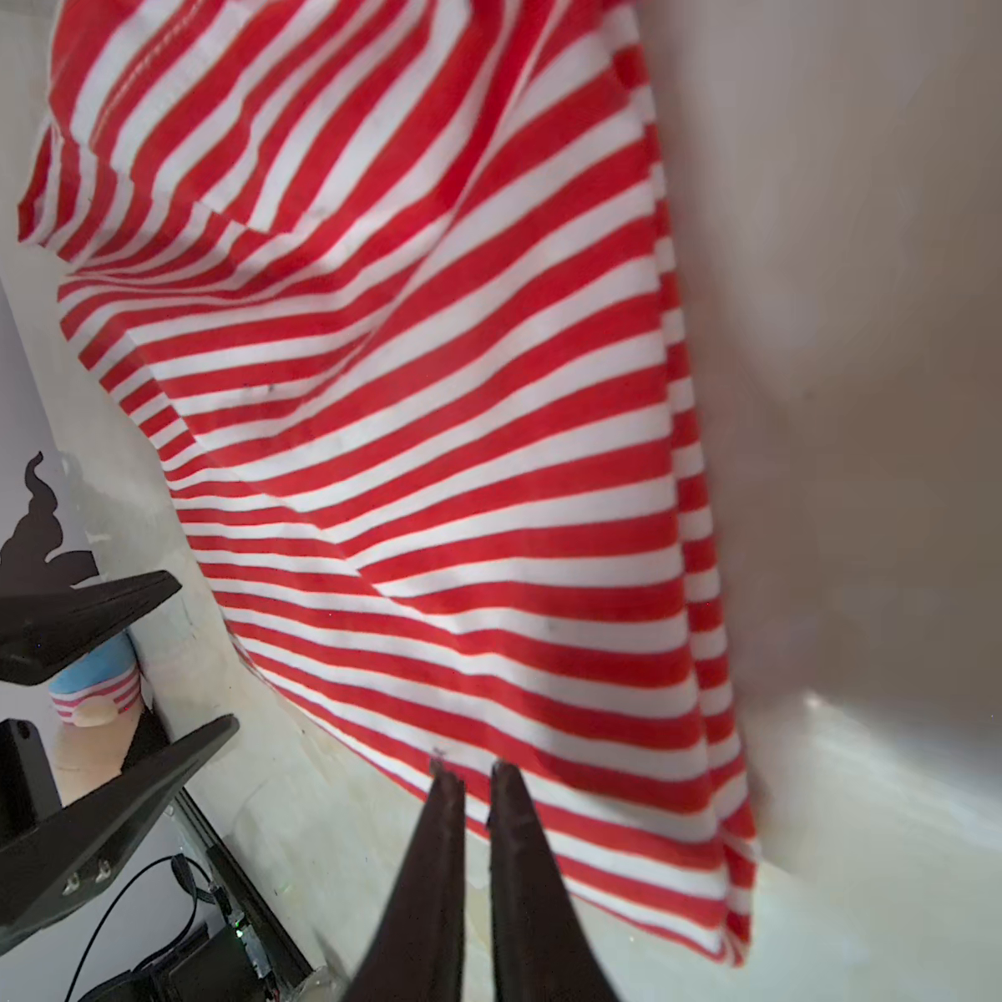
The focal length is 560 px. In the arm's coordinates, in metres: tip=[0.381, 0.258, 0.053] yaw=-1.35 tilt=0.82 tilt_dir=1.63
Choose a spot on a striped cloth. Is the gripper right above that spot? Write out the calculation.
Striped cloth: at (342, 199)
Going straight down, the gripper lands at: (551, 726)
Error right in the picture ≈ -0.047 m
Error up in the picture ≈ 0.089 m
Picture right, in the arm's axes = (cos(yaw), sin(yaw)) = (cos(-1.35), sin(-1.35)) = (0.219, -0.976)
Picture up, in the arm's axes = (-sin(yaw), cos(yaw)) = (0.976, 0.219)
Move = error right · picture right + error up · picture up = -0.047 · (0.219, -0.976) + 0.089 · (0.976, 0.219) = (0.077, 0.065) m
Target = tip + move = (0.381, 0.258) + (0.077, 0.065) = (0.458, 0.323) m
Distance to move = √(0.077² + 0.065²) = 0.101 m
Lined up (within 0.02 m)? 0.101 ≥ 0.02, so no
